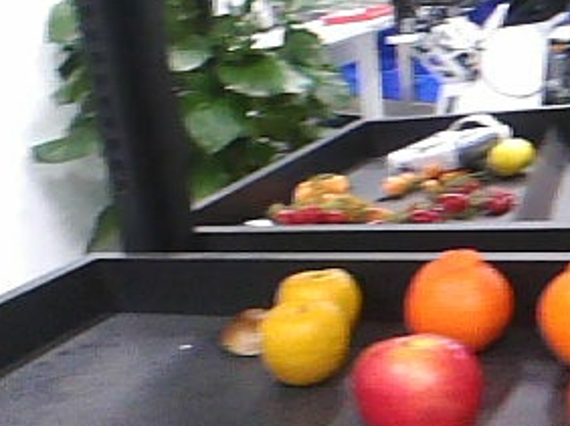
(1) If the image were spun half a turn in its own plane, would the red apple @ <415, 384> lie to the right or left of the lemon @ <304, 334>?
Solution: Left.
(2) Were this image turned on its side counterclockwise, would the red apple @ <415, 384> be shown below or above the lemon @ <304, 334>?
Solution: Above.
